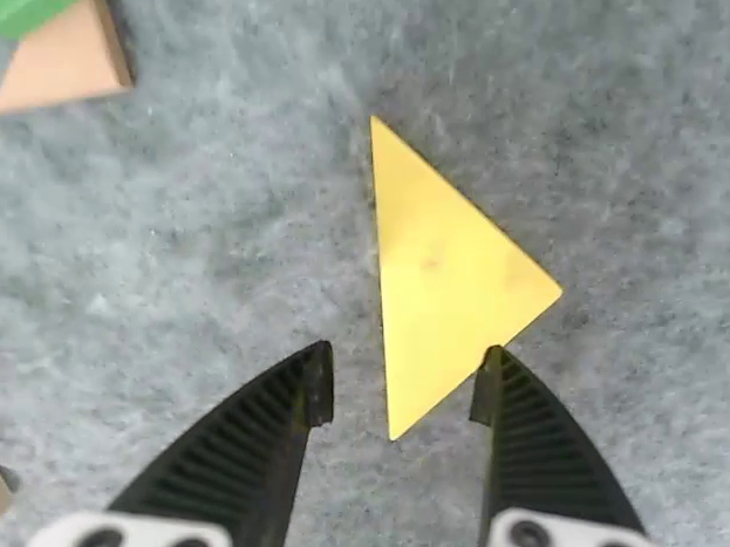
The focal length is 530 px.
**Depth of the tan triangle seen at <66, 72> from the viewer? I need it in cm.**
Approx. 12.9 cm.

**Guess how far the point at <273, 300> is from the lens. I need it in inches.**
Approx. 6.3 in.

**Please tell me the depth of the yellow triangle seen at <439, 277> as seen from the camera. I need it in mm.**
Approx. 150 mm.

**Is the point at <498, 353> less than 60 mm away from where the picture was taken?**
No.

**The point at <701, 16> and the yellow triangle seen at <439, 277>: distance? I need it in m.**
Approx. 0.090 m.

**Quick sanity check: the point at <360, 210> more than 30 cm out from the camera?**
No.

